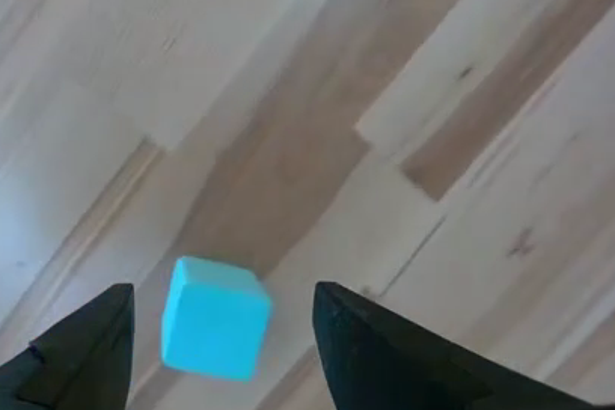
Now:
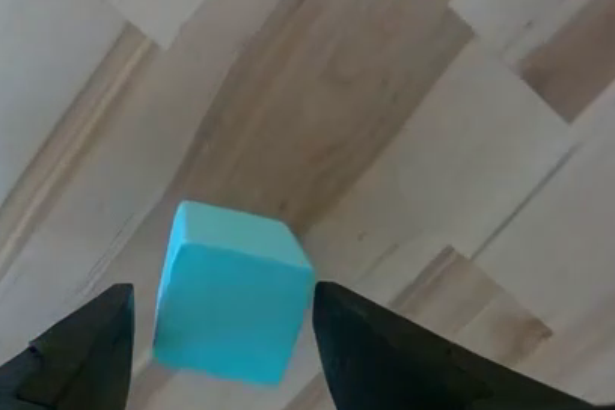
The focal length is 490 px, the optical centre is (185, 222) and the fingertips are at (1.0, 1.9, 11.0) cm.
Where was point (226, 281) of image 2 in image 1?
[215, 308]
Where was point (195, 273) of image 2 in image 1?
[191, 305]
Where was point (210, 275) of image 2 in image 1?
[201, 306]
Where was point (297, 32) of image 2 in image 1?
[256, 146]
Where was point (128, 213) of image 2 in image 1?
[141, 266]
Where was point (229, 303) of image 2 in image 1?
[217, 322]
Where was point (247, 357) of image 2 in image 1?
[229, 360]
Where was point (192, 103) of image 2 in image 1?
[186, 190]
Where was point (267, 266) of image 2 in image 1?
[240, 299]
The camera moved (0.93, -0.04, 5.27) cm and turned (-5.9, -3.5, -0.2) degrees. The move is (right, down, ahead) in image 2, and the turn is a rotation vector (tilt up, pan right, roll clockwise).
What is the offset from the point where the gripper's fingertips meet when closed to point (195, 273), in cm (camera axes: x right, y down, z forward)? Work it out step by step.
Same point in image 1: (191, 305)
Lens distortion: small
Without the rotation = (191, 305) rotated by (5.9, 3.5, 0.2) degrees = (221, 254)
Parallax in x = 221 - 195 = 26 px
Pixels from centre = 221 - 185 = 36 px
Depth = (focal length * move right - pixels from centre * move ahead) / parallax = (490 * 0.93 - 36 * 5.27) / 26 = (455.7 - 189.72) / 26 = 265.98 / 26 = 10.2 cm
Right of the camera = (x - centre x) * depth / focal length = (195 - 185) * 10.2 / 490 = 0.2 cm
Down from the camera = (y - centre y) * depth / focal length = (273 - 222) * 10.2 / 490 = 1.1 cm
From the fingertips = (right, down, depth) - fingertips = (0.2, 1.1, 10.2) - (1.0, 1.9, 11.0) = (-0.8, -0.8, -0.8) cm
If I closed now, would that point be between the fingertips? maybe
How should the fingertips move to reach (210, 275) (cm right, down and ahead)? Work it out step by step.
Same point in image 1: (201, 306)
Lens distortion: small
Without the rotation = (201, 306) rotated by (5.9, 3.5, 0.2) degrees = (231, 255)
Parallax in x = 231 - 210 = 21 px
Pixels from centre = 231 - 185 = 46 px
Depth = (focal length * move right - pixels from centre * move ahead) / parallax = (490 * 0.93 - 46 * 5.27) / 21 = (455.7 - 242.42) / 21 = 213.28 / 21 = 10.2 cm
Right of the camera = (x - centre x) * depth / focal length = (210 - 185) * 10.2 / 490 = 0.5 cm
Down from the camera = (y - centre y) * depth / focal length = (275 - 222) * 10.2 / 490 = 1.1 cm
From the fingertips = (right, down, depth) - fingertips = (0.5, 1.1, 10.2) - (1.0, 1.9, 11.0) = (-0.5, -0.8, -0.8) cm
If I closed now, would that point be between the fingertips? maybe
